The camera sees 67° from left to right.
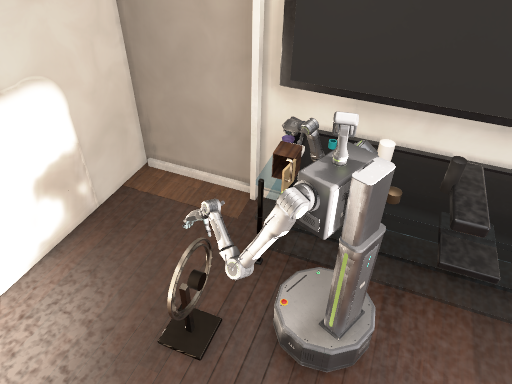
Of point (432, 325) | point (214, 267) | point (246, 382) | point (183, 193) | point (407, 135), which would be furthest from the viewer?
point (183, 193)

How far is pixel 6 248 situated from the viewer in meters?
2.511

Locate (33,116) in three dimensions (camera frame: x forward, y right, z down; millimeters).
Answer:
(2454, -1425, -483)

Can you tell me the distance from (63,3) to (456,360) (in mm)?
3281

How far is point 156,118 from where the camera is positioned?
11.191 feet

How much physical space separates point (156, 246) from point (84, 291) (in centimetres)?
58.2

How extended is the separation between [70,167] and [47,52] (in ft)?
2.705

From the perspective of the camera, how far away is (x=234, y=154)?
3318mm

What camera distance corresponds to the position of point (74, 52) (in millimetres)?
2632

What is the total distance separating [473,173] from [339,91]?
95.4 centimetres

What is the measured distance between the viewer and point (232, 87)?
115.61 inches

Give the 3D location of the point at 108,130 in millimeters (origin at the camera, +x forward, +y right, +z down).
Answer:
(3151, -1213, -506)

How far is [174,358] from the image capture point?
2248 millimetres

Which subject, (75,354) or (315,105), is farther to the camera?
(315,105)

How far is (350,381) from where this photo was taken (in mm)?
2165

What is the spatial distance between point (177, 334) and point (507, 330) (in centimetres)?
207.9

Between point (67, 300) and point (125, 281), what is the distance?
37.7cm

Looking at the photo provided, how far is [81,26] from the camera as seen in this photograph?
8.638ft

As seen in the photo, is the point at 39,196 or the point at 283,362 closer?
the point at 283,362

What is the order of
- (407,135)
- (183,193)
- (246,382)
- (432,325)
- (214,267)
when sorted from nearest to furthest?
(246,382), (432,325), (407,135), (214,267), (183,193)

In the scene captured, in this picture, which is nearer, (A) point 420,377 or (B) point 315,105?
(A) point 420,377

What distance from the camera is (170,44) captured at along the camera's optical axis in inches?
114.91

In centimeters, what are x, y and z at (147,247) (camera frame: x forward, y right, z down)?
(292.2, -82.7, 42.3)
